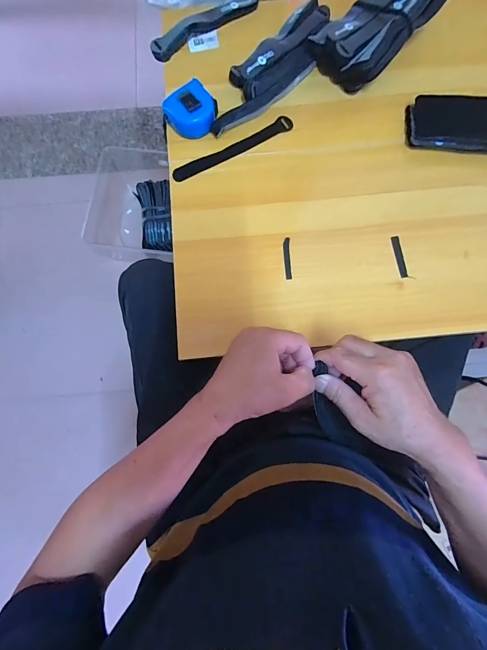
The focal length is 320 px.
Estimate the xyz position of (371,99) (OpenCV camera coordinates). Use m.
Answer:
(0.196, -0.344, 0.495)

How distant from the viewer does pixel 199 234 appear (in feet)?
1.500

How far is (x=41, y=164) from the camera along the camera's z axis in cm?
105.7

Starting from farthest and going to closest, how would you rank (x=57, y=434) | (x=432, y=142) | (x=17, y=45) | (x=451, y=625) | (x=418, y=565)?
(x=17, y=45)
(x=57, y=434)
(x=432, y=142)
(x=418, y=565)
(x=451, y=625)

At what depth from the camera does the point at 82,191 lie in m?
1.029

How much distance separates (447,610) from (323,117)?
57.5 cm

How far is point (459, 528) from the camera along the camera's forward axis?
30.4 cm

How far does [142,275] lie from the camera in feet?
1.503

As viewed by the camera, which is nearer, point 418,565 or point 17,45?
point 418,565

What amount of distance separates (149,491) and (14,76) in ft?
5.303

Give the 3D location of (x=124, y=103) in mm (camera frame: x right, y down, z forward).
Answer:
(-402, -750, 1096)

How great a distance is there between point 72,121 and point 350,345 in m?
1.240

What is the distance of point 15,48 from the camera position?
4.021 ft

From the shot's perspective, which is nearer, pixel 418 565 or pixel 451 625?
pixel 451 625

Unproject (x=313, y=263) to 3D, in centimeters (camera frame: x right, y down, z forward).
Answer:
(9.7, -8.6, 45.2)

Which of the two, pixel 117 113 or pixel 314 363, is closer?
pixel 314 363

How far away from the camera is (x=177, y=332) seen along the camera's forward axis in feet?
1.414

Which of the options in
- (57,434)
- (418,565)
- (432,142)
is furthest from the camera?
(57,434)

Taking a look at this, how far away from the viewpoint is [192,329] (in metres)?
0.428

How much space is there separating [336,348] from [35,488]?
100.0 centimetres

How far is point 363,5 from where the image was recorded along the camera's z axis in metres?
0.496

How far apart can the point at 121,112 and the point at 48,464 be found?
113.9 centimetres

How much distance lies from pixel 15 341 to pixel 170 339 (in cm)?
76.5
